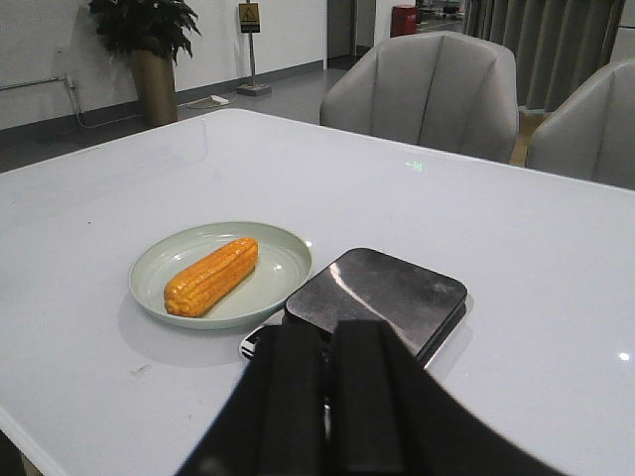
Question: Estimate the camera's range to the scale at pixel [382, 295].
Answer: roughly 46.6 centimeters

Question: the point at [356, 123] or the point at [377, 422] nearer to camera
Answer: the point at [377, 422]

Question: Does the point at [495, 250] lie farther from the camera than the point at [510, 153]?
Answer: no

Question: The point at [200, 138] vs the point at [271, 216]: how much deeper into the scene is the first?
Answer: roughly 31.7 centimeters

